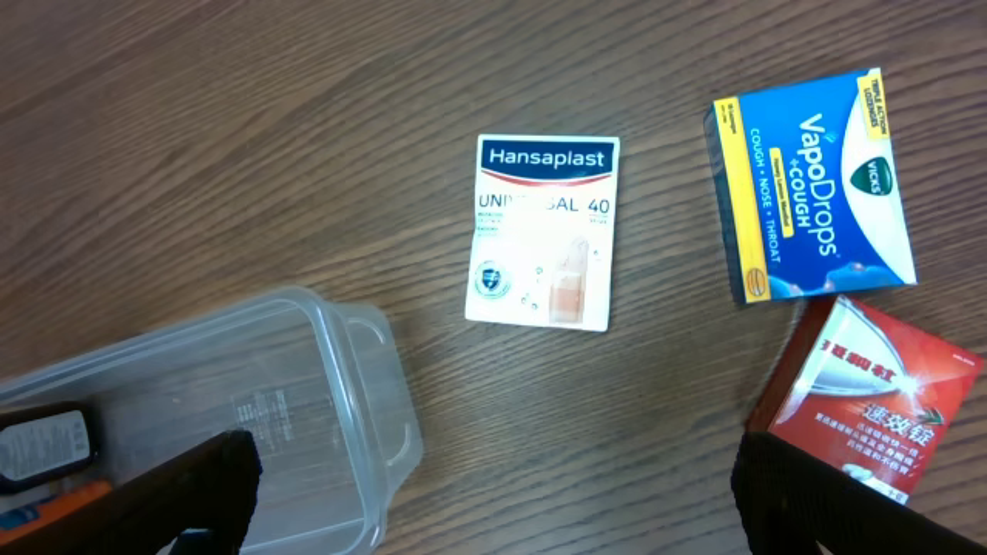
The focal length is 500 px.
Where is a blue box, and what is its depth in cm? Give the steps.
Pixel: (799, 136)
Endpoints: (790, 87), (826, 293)
Apparent span = sqrt((826 - 790)^2 + (293 - 87)^2) = 209 px
Actual span ≈ 11.0 cm
Distance = focal length * actual span / apparent span = 500 * 11.0 / 209 = 26.3 cm
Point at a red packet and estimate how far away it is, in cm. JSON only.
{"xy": [872, 380], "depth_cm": 24.8}
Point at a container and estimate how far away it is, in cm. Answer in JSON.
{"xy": [279, 367], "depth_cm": 34.6}
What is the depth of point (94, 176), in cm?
38.7
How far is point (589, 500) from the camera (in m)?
0.304
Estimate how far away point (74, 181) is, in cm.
39.1
